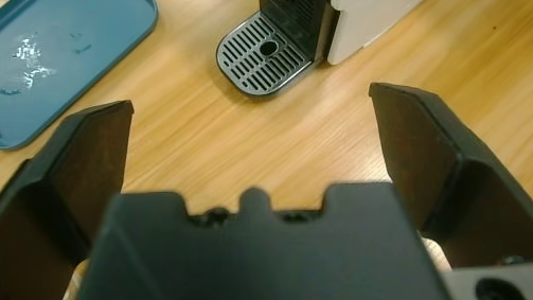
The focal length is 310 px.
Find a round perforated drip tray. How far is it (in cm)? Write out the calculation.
Position in the image: (261, 60)
Edges: (234, 84), (284, 35)
Size in the image = √((284 − 234)² + (84 − 35)²) = 70 px
True size ≈ 7.3 cm
Distance from the camera = focal length × true size ÷ size in the image = 310 × 7.3 ÷ 70 = 32.3 cm
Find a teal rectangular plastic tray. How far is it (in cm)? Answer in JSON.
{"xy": [37, 54], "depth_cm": 36.6}
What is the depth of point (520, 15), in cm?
33.9
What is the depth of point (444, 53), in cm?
33.2
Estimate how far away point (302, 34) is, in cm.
29.4
